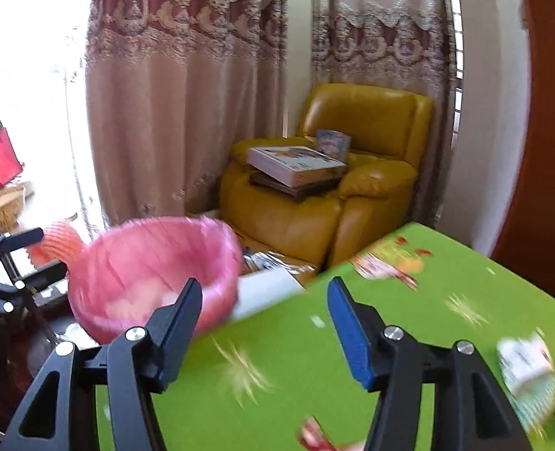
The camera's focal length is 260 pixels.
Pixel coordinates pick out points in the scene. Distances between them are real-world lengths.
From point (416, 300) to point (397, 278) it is 4.8 centimetres.
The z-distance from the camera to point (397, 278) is 33.3 centimetres.
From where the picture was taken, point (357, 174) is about 95.5 centimetres away.
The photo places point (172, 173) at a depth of 118.3 centimetres.
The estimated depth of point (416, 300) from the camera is 29.2 centimetres.
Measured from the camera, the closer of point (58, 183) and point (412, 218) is point (58, 183).
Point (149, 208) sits 111.6 centimetres from the camera.
